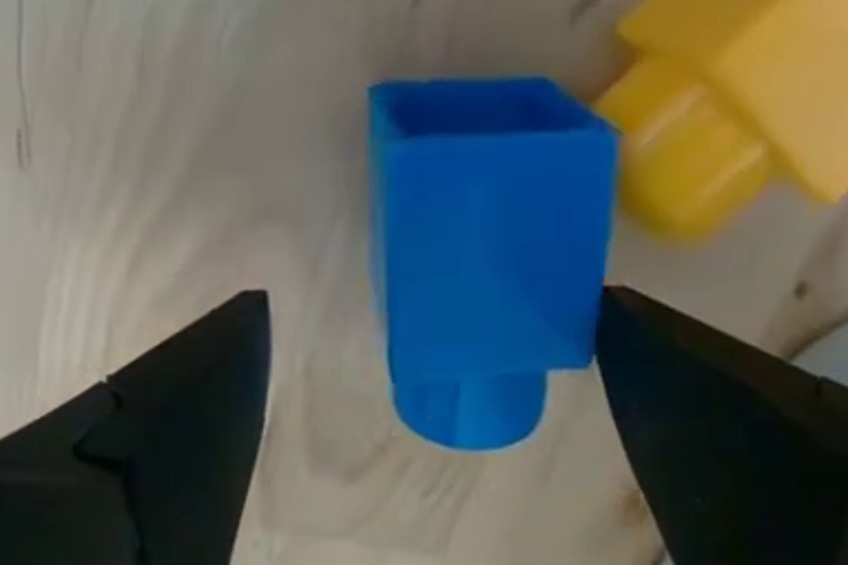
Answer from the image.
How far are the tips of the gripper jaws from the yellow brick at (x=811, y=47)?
62 millimeters
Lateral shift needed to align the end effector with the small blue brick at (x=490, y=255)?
6 millimeters to the right
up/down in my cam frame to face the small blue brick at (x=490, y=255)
up
